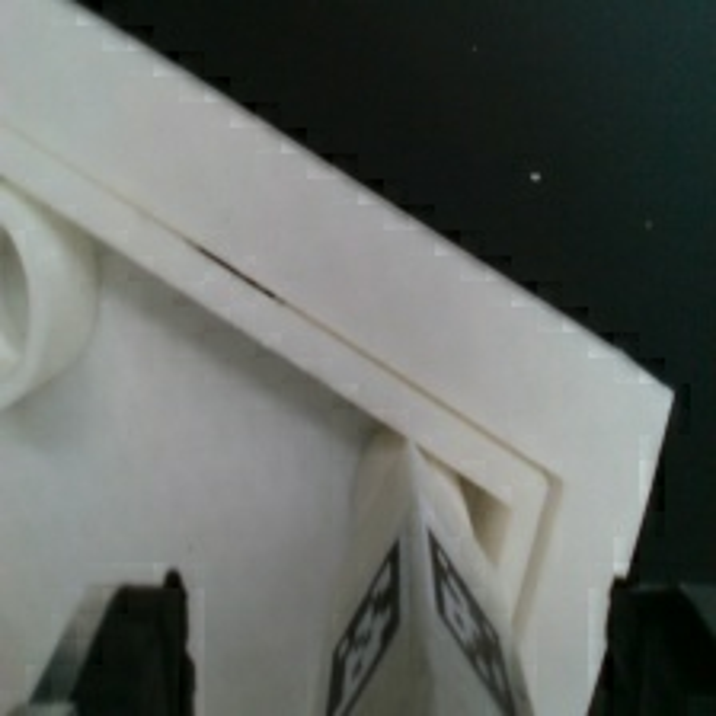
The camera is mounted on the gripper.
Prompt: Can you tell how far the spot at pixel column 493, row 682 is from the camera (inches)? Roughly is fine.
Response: 3 in

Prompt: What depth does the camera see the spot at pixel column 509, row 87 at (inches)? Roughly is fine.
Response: 5 in

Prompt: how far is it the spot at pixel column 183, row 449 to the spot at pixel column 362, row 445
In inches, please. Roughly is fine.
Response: 2 in

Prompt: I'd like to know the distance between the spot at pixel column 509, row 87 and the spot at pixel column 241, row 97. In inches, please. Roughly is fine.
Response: 3 in

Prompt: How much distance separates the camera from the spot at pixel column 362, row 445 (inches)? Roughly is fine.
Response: 6 in

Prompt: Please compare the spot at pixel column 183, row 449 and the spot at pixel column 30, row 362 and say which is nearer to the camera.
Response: The spot at pixel column 30, row 362

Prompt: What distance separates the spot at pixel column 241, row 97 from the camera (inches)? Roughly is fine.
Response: 6 in

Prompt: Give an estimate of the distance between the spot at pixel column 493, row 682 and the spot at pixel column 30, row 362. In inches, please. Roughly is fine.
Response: 5 in

